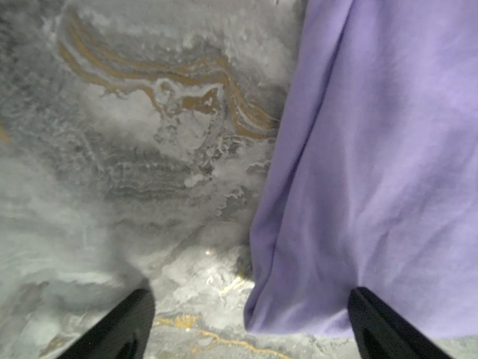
sideways move needed to align with the lavender cloth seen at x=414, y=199? I need it in inches.
2.7 to the right
In the wrist-mounted camera's picture, how far above or below the tool's aim does the lavender cloth appear? I need it in inches.
1.5 up
How far does the TCP still need to travel forward to reach the level of the lavender cloth? I need it in inches.
0.7
